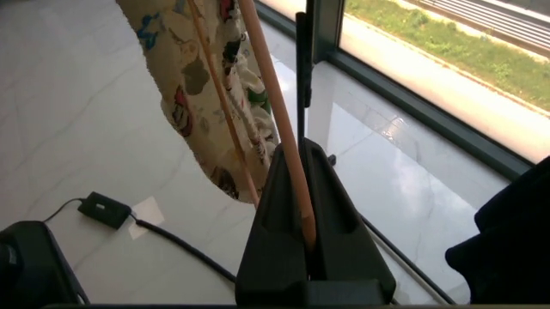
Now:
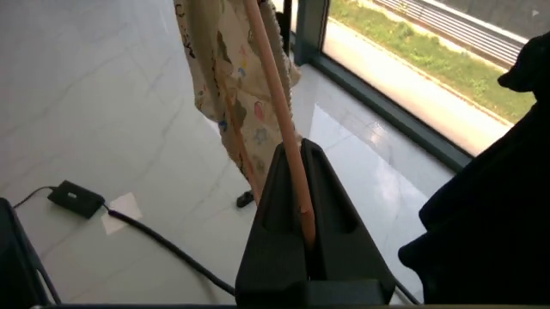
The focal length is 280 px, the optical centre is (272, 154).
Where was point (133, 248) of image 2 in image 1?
[162, 257]
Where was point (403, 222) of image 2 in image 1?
[433, 218]
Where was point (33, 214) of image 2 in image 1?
[66, 226]
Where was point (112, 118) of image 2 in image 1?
[131, 129]
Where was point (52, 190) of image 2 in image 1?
[81, 201]
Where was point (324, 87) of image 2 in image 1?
[340, 84]
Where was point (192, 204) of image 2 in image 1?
[217, 210]
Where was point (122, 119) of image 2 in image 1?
[141, 129]
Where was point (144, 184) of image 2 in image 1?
[168, 192]
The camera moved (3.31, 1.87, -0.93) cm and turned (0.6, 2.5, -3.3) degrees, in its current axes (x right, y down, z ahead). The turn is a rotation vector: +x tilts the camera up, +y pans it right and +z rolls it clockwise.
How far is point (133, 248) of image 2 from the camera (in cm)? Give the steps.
In image 1: (162, 257)
Lens distortion: small
With the camera's turn undone = (162, 257) rotated by (-0.6, -2.5, 3.3) degrees = (141, 255)
Disparity in x = 141 − 133 = 8 px, too small to triangulate
Estimated depth ≈ 93.0 cm
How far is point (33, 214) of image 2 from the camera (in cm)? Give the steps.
In image 1: (66, 226)
Lens distortion: small
With the camera's turn undone = (66, 226) rotated by (-0.6, -2.5, 3.3) degrees = (42, 219)
Disparity in x = 42 − 33 = 9 px, too small to triangulate
Estimated depth ≈ 100.2 cm
